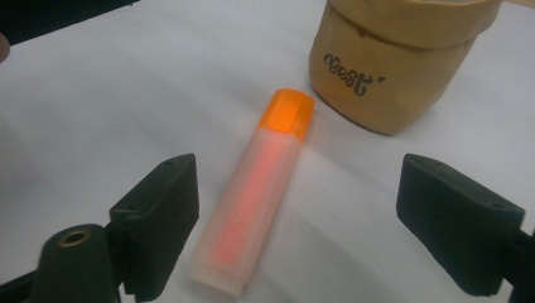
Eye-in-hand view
Q1. Would a 5 cm slot accommodate the orange highlighter at pixel (x=252, y=202) widthwise? (yes/no)
A1. Yes

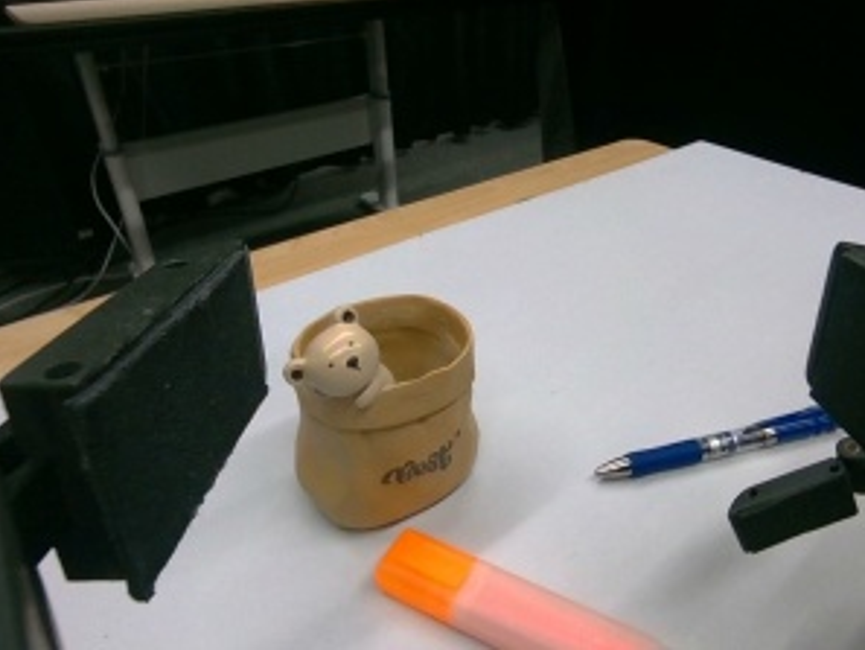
Q2. Would a 10 cm slot accommodate the bear pot at pixel (x=385, y=406) widthwise? (yes/no)
A2. Yes

